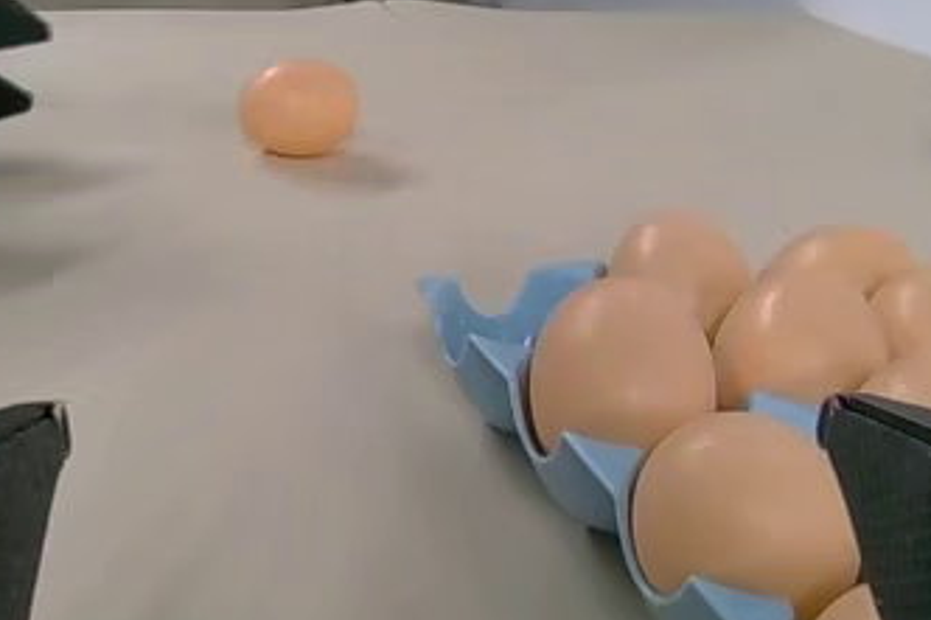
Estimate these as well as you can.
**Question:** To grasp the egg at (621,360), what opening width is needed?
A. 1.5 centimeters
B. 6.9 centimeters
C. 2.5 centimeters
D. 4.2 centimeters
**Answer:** D

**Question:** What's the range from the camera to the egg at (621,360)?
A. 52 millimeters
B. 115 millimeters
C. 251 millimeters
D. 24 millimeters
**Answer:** C

